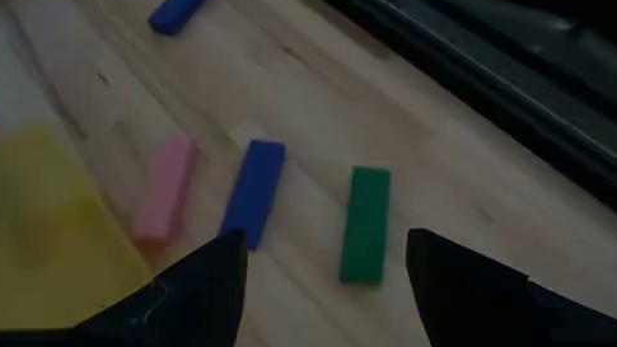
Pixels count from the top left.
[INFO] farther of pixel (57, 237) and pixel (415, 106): pixel (415, 106)
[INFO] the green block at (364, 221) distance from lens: 25.9 cm
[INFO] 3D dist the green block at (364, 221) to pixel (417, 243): 16.1 cm
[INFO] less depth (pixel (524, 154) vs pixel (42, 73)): pixel (524, 154)
